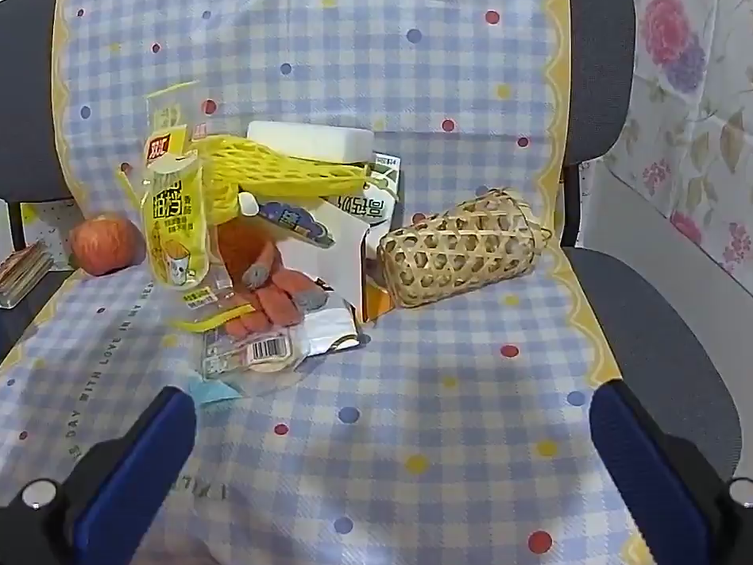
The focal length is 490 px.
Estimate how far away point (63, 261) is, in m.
0.64
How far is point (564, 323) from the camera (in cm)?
41.3
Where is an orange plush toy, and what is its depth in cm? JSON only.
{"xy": [279, 292], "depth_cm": 40.6}
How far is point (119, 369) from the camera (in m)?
0.36
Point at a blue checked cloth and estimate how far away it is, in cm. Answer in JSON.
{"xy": [429, 468], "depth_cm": 29.9}
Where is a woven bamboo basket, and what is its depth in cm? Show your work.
Position in the image: (491, 238)
Edge pixels: (385, 283), (535, 220)
Apparent size = √((535 − 385)² + (283 − 220)²) = 163 px
Real size ≈ 14.5 cm
Depth = focal length × real size ÷ apparent size = 490 × 14.5 ÷ 163 = 43.6 cm
